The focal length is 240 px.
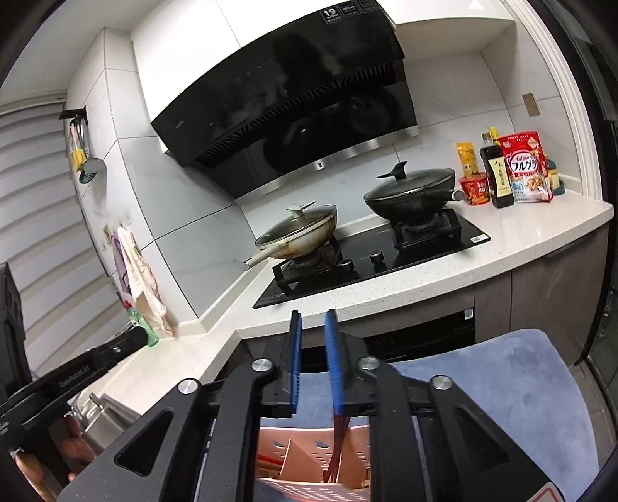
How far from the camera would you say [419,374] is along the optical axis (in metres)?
0.36

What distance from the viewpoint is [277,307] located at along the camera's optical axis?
0.71 m

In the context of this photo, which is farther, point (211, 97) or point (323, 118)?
point (323, 118)

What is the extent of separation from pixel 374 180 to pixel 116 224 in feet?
3.50

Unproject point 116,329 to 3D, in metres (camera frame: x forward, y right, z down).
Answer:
(0.763, -0.858, 0.310)

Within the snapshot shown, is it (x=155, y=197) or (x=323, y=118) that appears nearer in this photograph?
(x=155, y=197)

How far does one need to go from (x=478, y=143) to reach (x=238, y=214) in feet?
3.94

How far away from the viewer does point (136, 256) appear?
2.204 ft

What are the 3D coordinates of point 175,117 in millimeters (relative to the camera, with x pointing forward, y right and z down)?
(648, -487, -509)

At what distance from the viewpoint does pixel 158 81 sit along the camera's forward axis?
595 mm

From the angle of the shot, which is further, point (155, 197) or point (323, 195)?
point (323, 195)

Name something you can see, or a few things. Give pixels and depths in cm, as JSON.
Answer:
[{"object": "holder", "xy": [305, 460], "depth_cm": 22.0}]

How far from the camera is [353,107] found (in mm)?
738

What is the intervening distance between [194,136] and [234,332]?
69.2cm

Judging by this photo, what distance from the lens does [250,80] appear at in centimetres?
57.5

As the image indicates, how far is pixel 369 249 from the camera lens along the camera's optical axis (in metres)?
0.81

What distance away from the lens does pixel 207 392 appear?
67 mm

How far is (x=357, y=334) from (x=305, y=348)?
0.537ft
